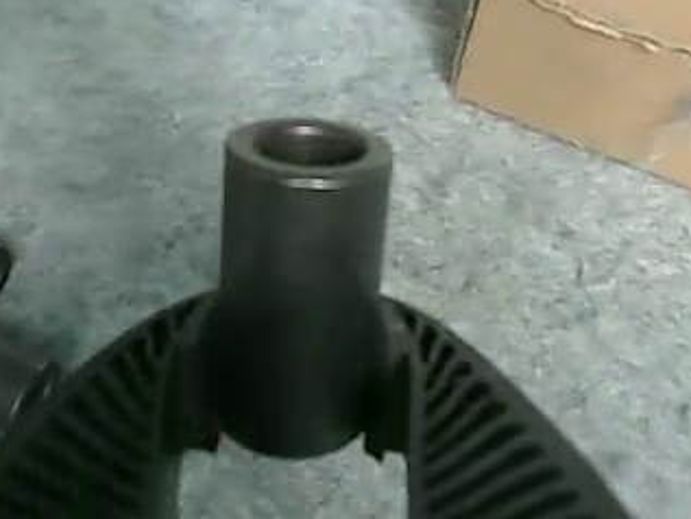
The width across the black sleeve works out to 1.7 centimeters.
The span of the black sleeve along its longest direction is 3.6 centimeters.
